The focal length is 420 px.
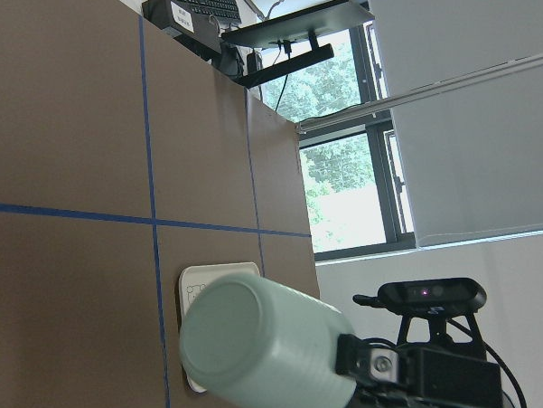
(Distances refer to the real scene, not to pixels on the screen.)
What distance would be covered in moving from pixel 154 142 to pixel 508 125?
2027 millimetres

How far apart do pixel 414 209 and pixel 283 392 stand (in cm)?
225.4

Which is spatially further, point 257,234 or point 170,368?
point 257,234

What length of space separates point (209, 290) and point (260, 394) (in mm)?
75

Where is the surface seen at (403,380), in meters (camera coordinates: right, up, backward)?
(0.086, -0.115, -0.274)

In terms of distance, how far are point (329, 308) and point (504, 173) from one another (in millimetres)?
2205

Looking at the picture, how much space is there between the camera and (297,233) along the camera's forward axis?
1324mm

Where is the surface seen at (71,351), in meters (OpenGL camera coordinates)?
(-0.257, -0.190, -0.540)

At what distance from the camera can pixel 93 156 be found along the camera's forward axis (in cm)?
63.1

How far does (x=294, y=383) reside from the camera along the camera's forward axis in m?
0.256

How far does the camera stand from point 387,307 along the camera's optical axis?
1.266ft

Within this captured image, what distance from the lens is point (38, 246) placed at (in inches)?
20.67

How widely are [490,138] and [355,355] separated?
7.434 feet

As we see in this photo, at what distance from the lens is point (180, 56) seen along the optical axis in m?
0.896

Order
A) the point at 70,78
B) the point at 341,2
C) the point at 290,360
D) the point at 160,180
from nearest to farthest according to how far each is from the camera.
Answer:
the point at 290,360 < the point at 70,78 < the point at 160,180 < the point at 341,2

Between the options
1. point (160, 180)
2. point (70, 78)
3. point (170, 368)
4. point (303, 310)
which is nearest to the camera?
point (303, 310)

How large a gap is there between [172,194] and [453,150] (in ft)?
6.301

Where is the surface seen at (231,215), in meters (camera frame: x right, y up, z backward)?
(-0.092, -0.027, -0.975)

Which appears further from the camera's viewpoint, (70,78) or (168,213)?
(168,213)

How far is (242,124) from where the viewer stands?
1.110 m

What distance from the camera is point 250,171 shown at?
110.5 centimetres

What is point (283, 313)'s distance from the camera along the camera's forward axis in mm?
263

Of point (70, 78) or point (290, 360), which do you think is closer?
point (290, 360)
